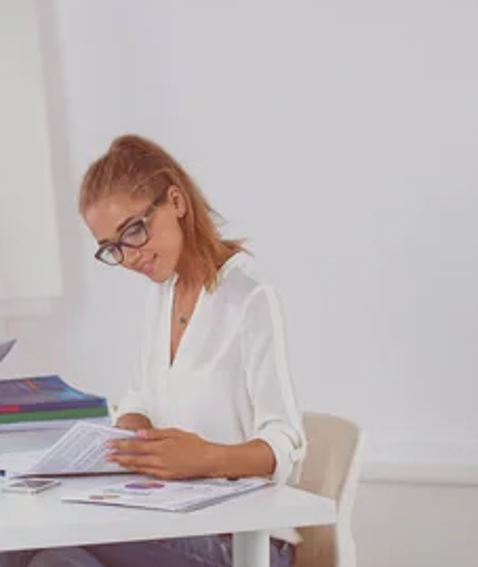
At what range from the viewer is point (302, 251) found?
5034 mm

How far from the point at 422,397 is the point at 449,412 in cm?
9

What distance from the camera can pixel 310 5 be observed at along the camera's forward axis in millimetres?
5018

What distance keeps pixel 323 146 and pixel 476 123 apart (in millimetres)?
424

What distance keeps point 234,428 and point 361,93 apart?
2.10 m

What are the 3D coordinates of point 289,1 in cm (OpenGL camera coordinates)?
(14, 78, -502)

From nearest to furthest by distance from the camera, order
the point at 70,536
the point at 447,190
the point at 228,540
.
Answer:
1. the point at 70,536
2. the point at 228,540
3. the point at 447,190

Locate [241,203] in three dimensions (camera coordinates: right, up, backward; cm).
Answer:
(1, 23, -507)

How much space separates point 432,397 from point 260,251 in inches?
24.9

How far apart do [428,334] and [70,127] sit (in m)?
1.17

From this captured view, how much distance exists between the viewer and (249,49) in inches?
199

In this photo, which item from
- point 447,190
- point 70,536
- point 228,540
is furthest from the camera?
point 447,190

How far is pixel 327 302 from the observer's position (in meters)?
5.03

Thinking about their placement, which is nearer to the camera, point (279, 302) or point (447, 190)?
point (279, 302)

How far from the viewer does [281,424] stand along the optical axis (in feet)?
9.60

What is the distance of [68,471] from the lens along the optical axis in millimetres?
2777

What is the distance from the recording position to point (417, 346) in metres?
5.00

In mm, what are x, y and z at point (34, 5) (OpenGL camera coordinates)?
(-569, 774, -4983)

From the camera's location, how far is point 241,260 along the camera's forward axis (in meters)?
3.17

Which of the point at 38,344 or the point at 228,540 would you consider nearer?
the point at 228,540

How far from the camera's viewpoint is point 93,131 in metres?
5.11

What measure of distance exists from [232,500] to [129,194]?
65 cm

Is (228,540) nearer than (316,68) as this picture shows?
Yes
